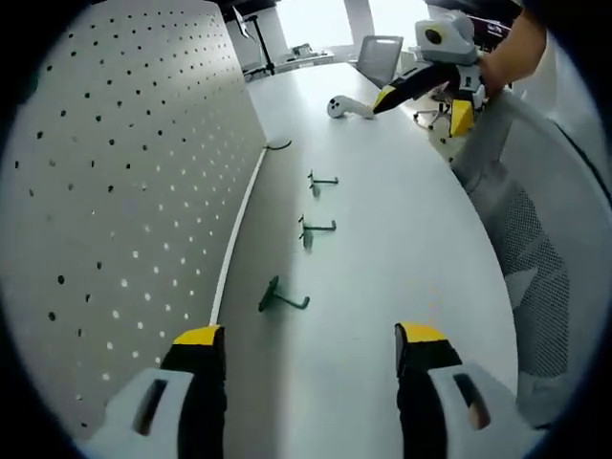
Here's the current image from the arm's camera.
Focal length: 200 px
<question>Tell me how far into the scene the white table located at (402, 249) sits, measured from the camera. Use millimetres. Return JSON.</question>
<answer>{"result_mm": 214}</answer>
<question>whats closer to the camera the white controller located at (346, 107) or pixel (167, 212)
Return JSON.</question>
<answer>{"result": "pixel (167, 212)"}</answer>
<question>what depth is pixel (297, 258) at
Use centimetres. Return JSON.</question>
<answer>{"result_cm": 23.7}</answer>
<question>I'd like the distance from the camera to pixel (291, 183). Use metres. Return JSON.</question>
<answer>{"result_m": 0.324}</answer>
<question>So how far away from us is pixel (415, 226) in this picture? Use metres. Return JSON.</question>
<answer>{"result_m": 0.228}</answer>
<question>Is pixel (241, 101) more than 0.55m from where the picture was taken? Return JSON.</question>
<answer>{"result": false}</answer>
